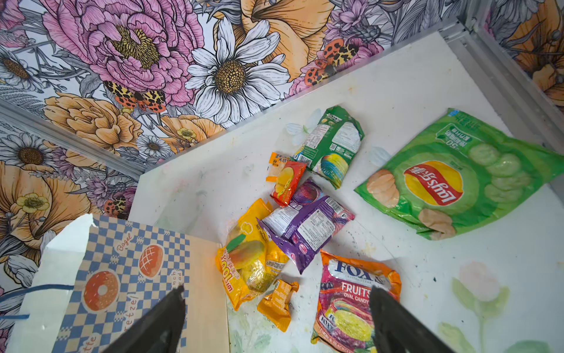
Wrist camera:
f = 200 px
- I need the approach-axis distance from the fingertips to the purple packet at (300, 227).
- 23.5 centimeters
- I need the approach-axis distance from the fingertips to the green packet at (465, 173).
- 22.0 centimeters
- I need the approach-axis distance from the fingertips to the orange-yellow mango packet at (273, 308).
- 18.2 centimeters
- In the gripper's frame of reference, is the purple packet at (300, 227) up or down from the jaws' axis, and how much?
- 14.0 centimeters down
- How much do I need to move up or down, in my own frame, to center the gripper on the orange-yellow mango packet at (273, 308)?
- 27.9 centimeters down
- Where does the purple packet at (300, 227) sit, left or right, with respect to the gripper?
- Right
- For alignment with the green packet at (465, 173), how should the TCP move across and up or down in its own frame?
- 29.8 centimeters to the right, 3.3 centimeters down
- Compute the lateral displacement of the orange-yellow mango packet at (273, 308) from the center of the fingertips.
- 0.3 centimeters to the left
